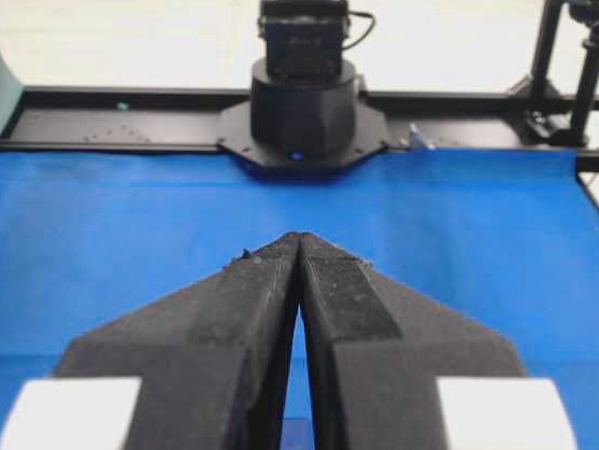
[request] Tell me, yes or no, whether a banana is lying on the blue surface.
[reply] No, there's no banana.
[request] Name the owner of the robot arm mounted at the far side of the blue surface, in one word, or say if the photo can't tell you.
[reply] Unknown
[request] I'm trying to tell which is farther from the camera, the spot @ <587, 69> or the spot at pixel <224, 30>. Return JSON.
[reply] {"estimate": "spot at pixel <224, 30>"}
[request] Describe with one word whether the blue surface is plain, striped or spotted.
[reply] Plain
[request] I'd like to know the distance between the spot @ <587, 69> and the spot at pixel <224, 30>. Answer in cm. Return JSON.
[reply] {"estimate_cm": 213.6}
